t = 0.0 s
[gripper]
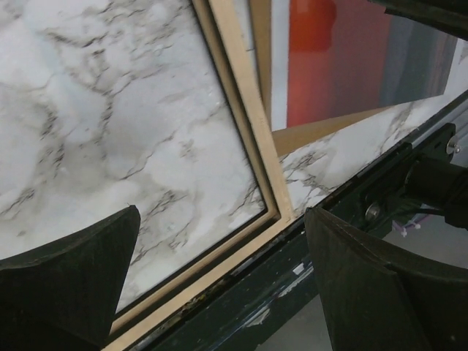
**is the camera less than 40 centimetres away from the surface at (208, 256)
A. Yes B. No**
A.

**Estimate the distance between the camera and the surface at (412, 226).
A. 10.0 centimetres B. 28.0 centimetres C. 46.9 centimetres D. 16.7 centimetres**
C.

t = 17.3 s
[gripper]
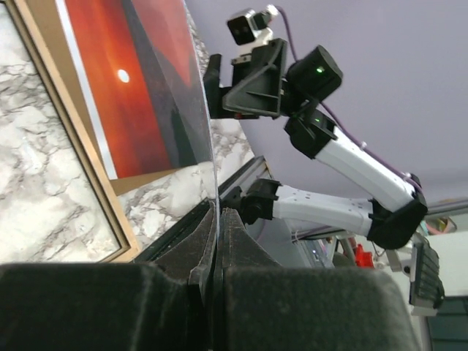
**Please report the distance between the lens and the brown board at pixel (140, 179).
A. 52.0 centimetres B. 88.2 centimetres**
A.

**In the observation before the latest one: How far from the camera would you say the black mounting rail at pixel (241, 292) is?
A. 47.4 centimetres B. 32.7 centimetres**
B.

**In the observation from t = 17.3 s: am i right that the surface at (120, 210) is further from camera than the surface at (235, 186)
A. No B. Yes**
A.

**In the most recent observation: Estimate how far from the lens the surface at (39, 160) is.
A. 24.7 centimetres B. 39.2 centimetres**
B.

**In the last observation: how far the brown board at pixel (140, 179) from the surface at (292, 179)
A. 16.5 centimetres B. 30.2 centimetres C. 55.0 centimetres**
C.

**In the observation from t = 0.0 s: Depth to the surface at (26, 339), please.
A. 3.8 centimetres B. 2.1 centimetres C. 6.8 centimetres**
C.

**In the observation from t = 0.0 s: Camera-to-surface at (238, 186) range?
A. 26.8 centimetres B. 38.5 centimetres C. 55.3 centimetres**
A.

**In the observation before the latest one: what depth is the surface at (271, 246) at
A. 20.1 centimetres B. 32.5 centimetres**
B.

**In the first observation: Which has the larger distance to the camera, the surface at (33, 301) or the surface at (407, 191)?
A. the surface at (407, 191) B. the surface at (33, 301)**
A.

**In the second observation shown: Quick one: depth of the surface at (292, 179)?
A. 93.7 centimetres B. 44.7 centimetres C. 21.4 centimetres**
A.

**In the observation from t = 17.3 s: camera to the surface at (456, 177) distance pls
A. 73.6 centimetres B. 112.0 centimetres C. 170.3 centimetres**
A.

